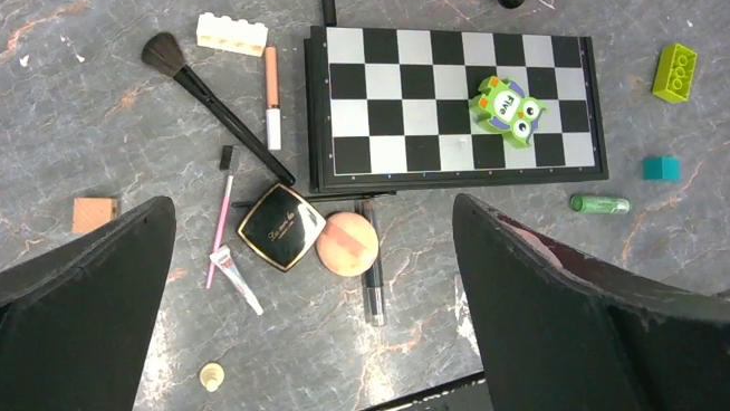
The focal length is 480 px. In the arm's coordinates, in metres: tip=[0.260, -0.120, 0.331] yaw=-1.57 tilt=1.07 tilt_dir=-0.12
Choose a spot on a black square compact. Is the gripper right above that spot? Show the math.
Black square compact: at (281, 227)
Going straight down, the gripper lands at: (247, 222)
Error right in the image: about 0.030 m
Error up in the image: about -0.004 m
Image right, in the arm's axes = (cos(yaw), sin(yaw)) = (cos(-1.57), sin(-1.57)) = (0.001, -1.000)
Image up, in the arm's axes = (-sin(yaw), cos(yaw)) = (1.000, 0.001)
Move = error right * image right + error up * image up = 0.030 * (0.001, -1.000) + (-0.004) * (1.000, 0.001) = (-0.004, -0.030) m
Target = tip + move = (0.260, -0.120) + (-0.004, -0.030) = (0.256, -0.150) m
Length of the move = sqrt((-0.004)^2 + (-0.030)^2) = 0.030 m
Lined up (within 0.02 m)? 0.030 >= 0.02, so no
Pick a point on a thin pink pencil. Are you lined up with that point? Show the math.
Thin pink pencil: at (221, 227)
Going straight down, the gripper lands at: (247, 222)
Error right in the image: about -0.024 m
Error up in the image: about -0.004 m
Image right, in the arm's axes = (cos(yaw), sin(yaw)) = (cos(-1.57), sin(-1.57)) = (0.001, -1.000)
Image up, in the arm's axes = (-sin(yaw), cos(yaw)) = (1.000, 0.001)
Move = error right * image right + error up * image up = -0.024 * (0.001, -1.000) + (-0.004) * (1.000, 0.001) = (-0.004, 0.024) m
Target = tip + move = (0.260, -0.120) + (-0.004, 0.024) = (0.256, -0.096) m
Length of the move = sqrt((-0.004)^2 + 0.024^2) = 0.024 m
Lined up (within 0.02 m)? 0.024 >= 0.02, so no
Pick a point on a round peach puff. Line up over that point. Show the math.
Round peach puff: at (347, 245)
Going straight down, the gripper lands at: (247, 222)
Error right in the image: about 0.094 m
Error up in the image: about -0.021 m
Image right, in the arm's axes = (cos(yaw), sin(yaw)) = (cos(-1.57), sin(-1.57)) = (0.001, -1.000)
Image up, in the arm's axes = (-sin(yaw), cos(yaw)) = (1.000, 0.001)
Move = error right * image right + error up * image up = 0.094 * (0.001, -1.000) + (-0.021) * (1.000, 0.001) = (-0.021, -0.094) m
Target = tip + move = (0.260, -0.120) + (-0.021, -0.094) = (0.239, -0.214) m
Length of the move = sqrt((-0.021)^2 + (-0.094)^2) = 0.096 m
Lined up before the move (within 0.02 m)? 0.096 >= 0.02, so no
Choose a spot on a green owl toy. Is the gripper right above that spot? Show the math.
Green owl toy: at (507, 110)
Going straight down, the gripper lands at: (247, 222)
Error right in the image: about 0.247 m
Error up in the image: about 0.107 m
Image right, in the arm's axes = (cos(yaw), sin(yaw)) = (cos(-1.57), sin(-1.57)) = (0.001, -1.000)
Image up, in the arm's axes = (-sin(yaw), cos(yaw)) = (1.000, 0.001)
Move = error right * image right + error up * image up = 0.247 * (0.001, -1.000) + 0.107 * (1.000, 0.001) = (0.107, -0.247) m
Target = tip + move = (0.260, -0.120) + (0.107, -0.247) = (0.367, -0.367) m
Length of the move = sqrt(0.107^2 + (-0.247)^2) = 0.269 m
Lined up (within 0.02 m)? 0.269 >= 0.02, so no
